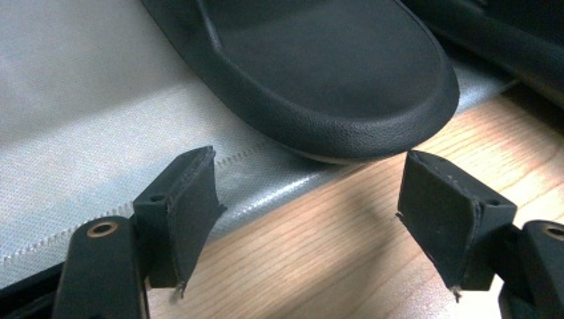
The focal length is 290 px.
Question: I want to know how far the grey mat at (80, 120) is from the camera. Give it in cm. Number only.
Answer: 13.4

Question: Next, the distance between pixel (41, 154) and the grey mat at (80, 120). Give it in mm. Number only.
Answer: 22

